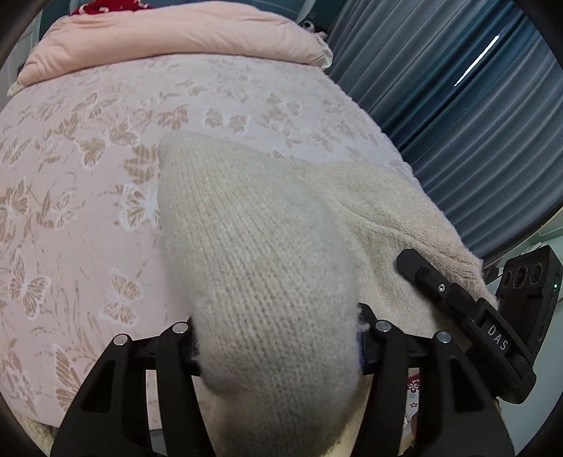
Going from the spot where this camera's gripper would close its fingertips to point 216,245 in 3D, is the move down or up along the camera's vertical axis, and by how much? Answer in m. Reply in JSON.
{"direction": "up", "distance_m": 0.028}

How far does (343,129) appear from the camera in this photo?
73.6 centimetres

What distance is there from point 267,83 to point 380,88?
107.0 cm

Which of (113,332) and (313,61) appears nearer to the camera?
(113,332)

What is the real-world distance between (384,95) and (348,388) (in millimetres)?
1734

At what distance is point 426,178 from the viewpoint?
1141 millimetres

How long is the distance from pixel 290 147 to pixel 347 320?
0.511 meters

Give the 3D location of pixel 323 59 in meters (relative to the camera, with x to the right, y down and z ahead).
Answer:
(0.286, -1.146, 1.121)

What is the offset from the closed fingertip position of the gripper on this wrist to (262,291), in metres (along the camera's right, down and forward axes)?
(-0.006, -0.015, -0.065)

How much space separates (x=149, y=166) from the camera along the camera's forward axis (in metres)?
0.329

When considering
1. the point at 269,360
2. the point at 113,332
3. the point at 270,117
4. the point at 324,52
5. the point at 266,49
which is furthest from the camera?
the point at 324,52

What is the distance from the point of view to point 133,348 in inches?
2.40

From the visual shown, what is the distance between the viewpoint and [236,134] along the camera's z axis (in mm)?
465

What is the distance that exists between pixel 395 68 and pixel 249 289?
1.763 m

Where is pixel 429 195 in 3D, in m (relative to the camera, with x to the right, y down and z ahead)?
(0.960, -0.211, 1.155)

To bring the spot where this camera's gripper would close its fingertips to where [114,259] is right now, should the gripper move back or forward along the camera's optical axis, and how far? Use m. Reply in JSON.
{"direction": "forward", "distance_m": 0.103}

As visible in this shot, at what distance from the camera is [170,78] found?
1.618 ft

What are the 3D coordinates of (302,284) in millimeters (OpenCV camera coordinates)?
(7, 18, 67)

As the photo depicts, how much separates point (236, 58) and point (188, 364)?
3.652ft

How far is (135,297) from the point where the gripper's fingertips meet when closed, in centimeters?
21.8

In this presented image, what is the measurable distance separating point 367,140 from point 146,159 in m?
0.785

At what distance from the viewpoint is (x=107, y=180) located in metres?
0.278

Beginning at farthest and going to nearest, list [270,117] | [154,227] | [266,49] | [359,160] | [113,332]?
[266,49], [359,160], [270,117], [154,227], [113,332]

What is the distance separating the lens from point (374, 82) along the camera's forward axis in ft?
4.153

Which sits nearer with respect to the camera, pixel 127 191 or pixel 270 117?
pixel 127 191

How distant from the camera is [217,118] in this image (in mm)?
470

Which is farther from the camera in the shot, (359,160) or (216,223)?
(359,160)
